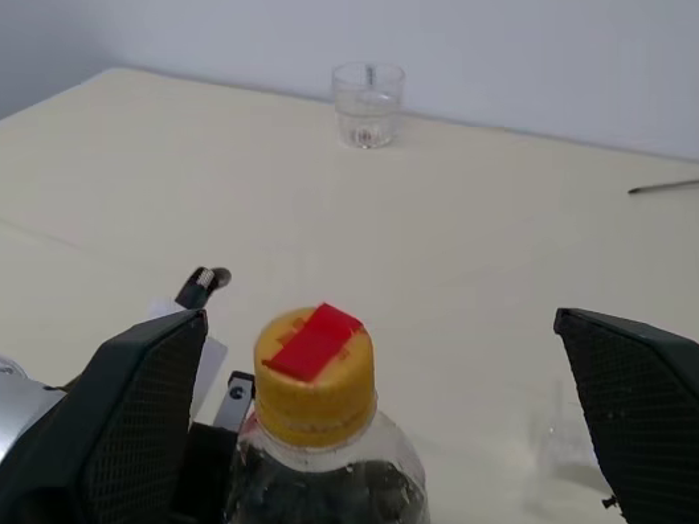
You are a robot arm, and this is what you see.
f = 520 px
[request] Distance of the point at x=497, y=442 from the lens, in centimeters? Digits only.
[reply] 33.8
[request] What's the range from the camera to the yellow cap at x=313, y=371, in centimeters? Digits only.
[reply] 10.5
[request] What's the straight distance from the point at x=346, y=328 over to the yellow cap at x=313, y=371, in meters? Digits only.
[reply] 0.013
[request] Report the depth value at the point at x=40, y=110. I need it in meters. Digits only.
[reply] 0.727
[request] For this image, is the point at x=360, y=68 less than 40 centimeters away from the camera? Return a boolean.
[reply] False
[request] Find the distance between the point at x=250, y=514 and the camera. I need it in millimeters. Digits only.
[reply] 130
